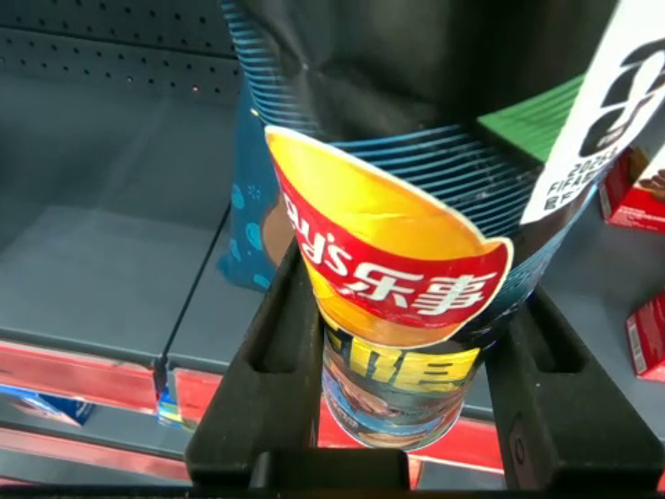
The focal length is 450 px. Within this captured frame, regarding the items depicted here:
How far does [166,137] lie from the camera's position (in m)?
0.436

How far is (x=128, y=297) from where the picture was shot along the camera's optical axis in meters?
0.347

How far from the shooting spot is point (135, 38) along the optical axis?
0.440m

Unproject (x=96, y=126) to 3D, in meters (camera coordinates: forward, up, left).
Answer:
(0.450, 0.117, 0.222)

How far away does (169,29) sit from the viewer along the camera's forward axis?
0.425 metres

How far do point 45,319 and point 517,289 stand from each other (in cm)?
35.8

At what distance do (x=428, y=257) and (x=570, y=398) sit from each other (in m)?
0.038

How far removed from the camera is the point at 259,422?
0.244 ft

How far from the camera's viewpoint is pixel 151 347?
325 mm

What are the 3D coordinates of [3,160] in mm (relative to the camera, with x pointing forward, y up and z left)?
(431, 80, 292)

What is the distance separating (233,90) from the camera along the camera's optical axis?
17.74 inches

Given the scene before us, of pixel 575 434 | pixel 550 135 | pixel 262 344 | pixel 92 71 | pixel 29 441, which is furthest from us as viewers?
pixel 29 441

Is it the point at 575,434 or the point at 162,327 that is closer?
the point at 575,434

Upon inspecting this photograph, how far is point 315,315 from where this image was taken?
0.320 feet

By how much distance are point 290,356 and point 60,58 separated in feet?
1.688

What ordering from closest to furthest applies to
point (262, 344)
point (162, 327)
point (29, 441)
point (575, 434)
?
point (575, 434) → point (262, 344) → point (162, 327) → point (29, 441)

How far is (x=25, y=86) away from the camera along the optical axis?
1.604ft

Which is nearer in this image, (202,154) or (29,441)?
(202,154)

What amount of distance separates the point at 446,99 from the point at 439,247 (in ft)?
0.073

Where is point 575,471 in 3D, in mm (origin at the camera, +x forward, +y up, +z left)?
(64, -33, -36)

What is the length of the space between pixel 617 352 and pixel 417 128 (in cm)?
34.3

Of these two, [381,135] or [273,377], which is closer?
[381,135]

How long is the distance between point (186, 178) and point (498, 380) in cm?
36.5
